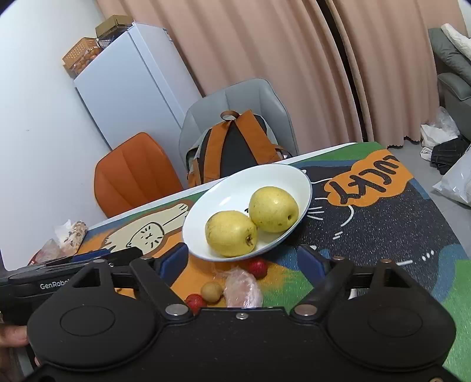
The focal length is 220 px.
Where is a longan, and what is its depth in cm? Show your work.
Location: (211, 291)
Endpoints: (203, 284), (219, 300)
Apparent span = sqrt((219 - 203)^2 + (300 - 284)^2) = 23 px
Physical span: about 2.6 cm
Depth = focal length * physical span / apparent span = 220 * 2.6 / 23 = 24.9 cm
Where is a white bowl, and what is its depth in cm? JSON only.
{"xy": [235, 188], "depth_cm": 39.7}
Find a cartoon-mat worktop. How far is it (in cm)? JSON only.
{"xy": [382, 229], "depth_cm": 22.4}
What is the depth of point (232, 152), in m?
0.712
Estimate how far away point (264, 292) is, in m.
0.233
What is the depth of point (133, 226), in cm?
51.9
